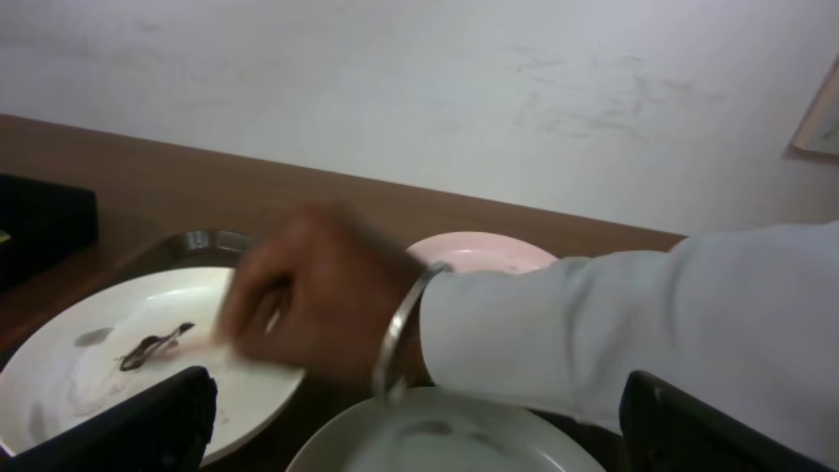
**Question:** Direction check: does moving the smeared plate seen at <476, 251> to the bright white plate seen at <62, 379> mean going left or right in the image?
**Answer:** left

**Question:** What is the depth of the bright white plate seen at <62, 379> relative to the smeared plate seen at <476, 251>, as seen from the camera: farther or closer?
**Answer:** closer

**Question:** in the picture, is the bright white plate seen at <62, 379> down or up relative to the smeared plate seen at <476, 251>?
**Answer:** down

